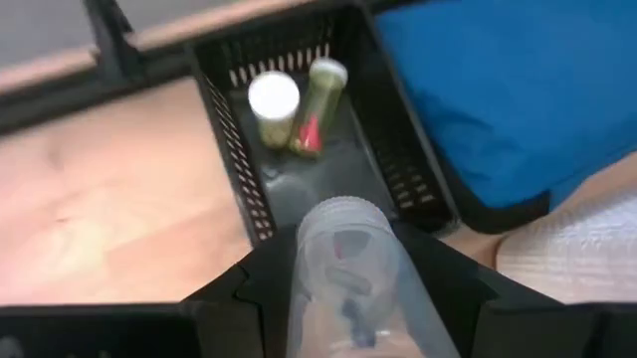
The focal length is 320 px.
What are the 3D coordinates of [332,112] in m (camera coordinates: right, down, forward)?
(0.008, -0.046, 0.212)

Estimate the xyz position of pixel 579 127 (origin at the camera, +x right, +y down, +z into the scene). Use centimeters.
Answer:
(14.0, -3.0, 17.2)

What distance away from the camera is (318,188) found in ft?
0.719

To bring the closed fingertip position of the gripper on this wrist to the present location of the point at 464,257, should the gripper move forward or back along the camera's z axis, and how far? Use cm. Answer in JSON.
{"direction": "back", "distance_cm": 3.0}

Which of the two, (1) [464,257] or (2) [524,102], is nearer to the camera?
(1) [464,257]

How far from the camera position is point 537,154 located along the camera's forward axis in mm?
166

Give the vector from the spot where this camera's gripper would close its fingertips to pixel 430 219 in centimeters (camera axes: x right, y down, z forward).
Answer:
(5.4, 0.2, 7.8)

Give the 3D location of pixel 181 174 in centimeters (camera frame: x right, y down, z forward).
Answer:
(-9.1, -0.5, 21.1)

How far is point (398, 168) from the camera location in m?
0.205

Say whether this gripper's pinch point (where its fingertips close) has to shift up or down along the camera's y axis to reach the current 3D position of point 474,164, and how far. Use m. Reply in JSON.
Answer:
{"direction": "up", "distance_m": 0.029}

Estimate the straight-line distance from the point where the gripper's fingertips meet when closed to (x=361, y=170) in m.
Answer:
0.120

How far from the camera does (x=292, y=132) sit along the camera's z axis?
21.3cm

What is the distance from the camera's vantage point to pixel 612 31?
19.4 cm

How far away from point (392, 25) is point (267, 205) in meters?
0.137

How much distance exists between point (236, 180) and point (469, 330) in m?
0.125

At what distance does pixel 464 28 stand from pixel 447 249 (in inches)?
6.36

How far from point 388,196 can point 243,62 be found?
0.428ft

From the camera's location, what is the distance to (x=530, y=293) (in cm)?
6.1

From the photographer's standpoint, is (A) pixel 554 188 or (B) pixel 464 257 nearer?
(B) pixel 464 257

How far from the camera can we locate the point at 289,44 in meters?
0.203

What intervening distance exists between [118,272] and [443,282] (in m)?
0.199

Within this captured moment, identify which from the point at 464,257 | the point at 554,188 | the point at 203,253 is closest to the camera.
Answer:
the point at 464,257

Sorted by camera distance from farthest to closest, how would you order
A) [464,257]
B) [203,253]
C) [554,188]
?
[203,253]
[554,188]
[464,257]

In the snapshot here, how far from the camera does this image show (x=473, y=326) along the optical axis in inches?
2.37

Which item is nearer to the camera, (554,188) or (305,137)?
(554,188)

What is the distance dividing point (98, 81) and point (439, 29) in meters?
0.209

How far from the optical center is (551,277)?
8.32 inches
